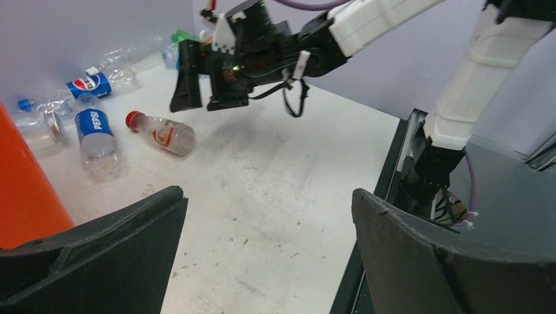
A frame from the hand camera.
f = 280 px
Operator: Tell me if the orange bottle is further right than the fingers.
Robot: No.
Operator: Is the orange bottle beyond where the jaws end up after a 4 cm advance along their pointing direction?
Robot: Yes.
